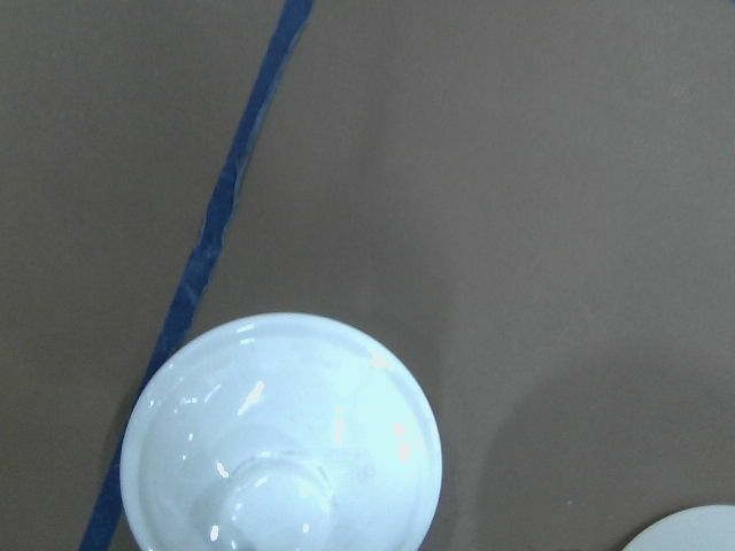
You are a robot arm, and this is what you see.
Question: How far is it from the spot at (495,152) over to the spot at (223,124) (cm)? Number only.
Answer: 9.8

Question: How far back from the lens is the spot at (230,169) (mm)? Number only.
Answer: 188

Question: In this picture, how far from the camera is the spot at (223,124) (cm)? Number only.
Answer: 18.7

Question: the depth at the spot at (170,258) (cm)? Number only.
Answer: 18.8

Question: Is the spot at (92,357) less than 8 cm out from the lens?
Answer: no

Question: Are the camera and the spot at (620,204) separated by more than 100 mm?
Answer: yes

